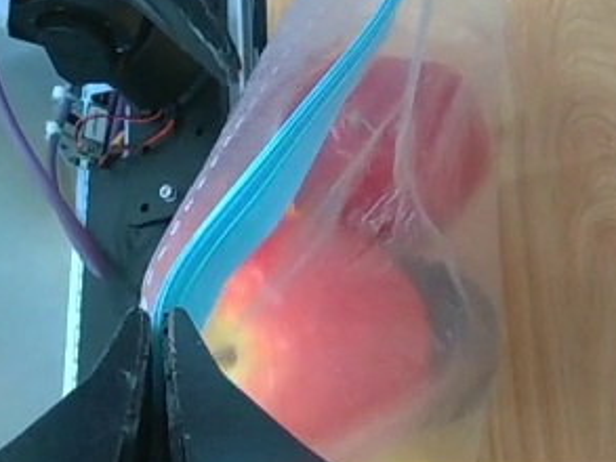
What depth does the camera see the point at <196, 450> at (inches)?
Around 3.3 in

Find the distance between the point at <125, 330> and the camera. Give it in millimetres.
Around 128 mm

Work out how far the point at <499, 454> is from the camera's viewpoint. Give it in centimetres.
Around 36.1 cm

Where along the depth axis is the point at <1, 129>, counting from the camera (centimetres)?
Around 58.8 cm

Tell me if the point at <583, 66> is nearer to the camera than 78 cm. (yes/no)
Yes

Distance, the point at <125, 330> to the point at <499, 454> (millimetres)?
Around 269 mm

